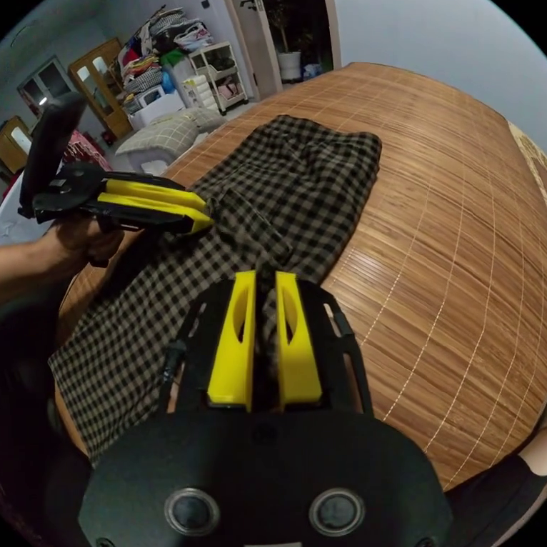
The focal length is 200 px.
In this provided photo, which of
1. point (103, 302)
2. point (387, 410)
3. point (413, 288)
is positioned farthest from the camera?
point (103, 302)

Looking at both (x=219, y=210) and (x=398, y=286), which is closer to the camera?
(x=398, y=286)

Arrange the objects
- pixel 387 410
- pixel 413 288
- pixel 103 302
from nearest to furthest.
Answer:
pixel 387 410, pixel 413 288, pixel 103 302

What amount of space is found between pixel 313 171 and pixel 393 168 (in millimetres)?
172

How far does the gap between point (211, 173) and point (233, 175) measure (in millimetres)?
57

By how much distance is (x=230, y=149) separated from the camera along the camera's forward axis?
40.4cm

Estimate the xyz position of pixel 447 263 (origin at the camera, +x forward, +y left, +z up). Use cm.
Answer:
(21.8, -24.4, 1.7)

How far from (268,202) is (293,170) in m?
0.085

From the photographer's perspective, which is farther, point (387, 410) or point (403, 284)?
point (403, 284)

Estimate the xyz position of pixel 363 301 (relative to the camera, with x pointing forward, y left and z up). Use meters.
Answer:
(0.222, -0.108, -0.032)

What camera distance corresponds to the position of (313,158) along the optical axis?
277 millimetres

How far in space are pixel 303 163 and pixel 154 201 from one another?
0.233 meters

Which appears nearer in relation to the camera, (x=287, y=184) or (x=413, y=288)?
(x=413, y=288)

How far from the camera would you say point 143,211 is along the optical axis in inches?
7.46

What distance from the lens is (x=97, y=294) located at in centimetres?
28.4

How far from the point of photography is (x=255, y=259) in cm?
24.5

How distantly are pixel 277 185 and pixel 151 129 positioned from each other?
1038 mm

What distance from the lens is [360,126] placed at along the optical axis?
1.241 feet

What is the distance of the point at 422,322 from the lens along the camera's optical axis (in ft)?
0.645

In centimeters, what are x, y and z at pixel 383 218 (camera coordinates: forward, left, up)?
(26.4, -16.3, 8.2)

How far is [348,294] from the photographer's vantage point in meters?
0.229

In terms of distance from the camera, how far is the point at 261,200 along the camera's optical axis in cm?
28.1

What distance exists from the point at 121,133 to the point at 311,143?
5103mm
